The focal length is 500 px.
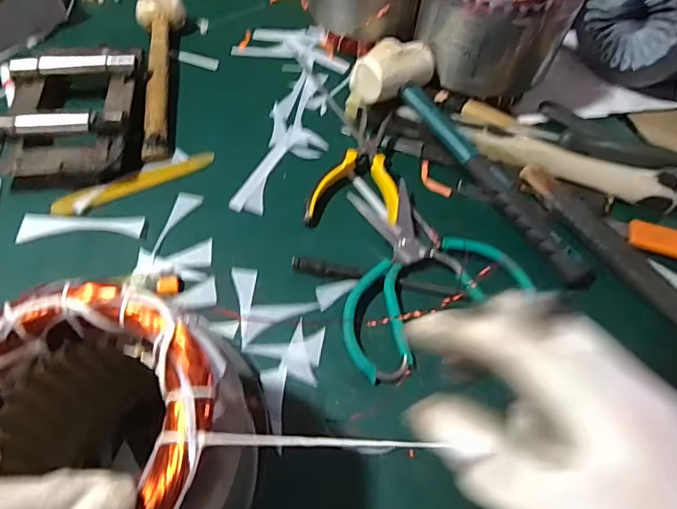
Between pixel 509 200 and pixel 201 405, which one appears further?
pixel 509 200

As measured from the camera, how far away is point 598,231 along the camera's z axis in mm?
468

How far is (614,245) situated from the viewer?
1.511 ft

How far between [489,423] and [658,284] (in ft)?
1.086

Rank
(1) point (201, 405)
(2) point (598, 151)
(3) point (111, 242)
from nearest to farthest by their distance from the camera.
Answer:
(1) point (201, 405) < (3) point (111, 242) < (2) point (598, 151)

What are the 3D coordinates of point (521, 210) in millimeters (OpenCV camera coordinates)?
(162, -42, 467)

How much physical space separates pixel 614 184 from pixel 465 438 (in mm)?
399

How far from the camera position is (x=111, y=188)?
0.485 metres

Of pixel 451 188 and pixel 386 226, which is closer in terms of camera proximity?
pixel 386 226

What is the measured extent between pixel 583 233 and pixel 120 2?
656 millimetres

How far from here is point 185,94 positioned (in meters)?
0.576

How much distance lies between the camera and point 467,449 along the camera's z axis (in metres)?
0.197

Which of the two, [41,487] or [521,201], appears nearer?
[41,487]

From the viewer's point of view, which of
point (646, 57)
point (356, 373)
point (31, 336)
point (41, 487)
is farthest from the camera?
point (646, 57)

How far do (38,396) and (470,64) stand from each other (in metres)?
0.481

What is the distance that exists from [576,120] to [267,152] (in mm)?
350

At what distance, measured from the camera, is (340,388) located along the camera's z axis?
40.0cm

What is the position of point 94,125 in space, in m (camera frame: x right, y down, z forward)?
(-0.246, -0.130, 0.474)

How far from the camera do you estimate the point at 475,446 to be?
0.196m

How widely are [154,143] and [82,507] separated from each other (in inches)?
15.66

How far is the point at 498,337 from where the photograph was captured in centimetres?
20.1

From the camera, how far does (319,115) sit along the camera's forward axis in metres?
0.567

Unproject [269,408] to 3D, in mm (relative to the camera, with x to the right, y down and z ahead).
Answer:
(-54, 116, 388)
